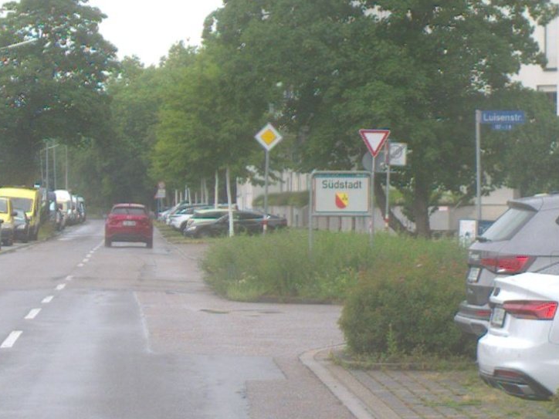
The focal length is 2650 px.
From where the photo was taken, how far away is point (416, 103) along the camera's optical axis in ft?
260

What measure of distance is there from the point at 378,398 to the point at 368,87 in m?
58.6

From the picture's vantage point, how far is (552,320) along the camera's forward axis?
1727 cm

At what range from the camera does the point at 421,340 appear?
2478 cm

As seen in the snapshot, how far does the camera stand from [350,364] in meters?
24.7

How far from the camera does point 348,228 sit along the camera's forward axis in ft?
163

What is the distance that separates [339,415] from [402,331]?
5834 mm

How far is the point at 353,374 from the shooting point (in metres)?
23.6

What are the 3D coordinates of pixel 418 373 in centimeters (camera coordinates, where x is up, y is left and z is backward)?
(-142, -121, -2308)

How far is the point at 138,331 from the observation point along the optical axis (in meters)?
28.7

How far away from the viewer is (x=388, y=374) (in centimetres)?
2293

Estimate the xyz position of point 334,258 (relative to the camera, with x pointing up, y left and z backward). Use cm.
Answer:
(-80, -89, -4271)

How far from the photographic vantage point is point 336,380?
22225mm

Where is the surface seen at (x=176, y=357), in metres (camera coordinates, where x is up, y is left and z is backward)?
(-1.38, 0.97, -24.86)
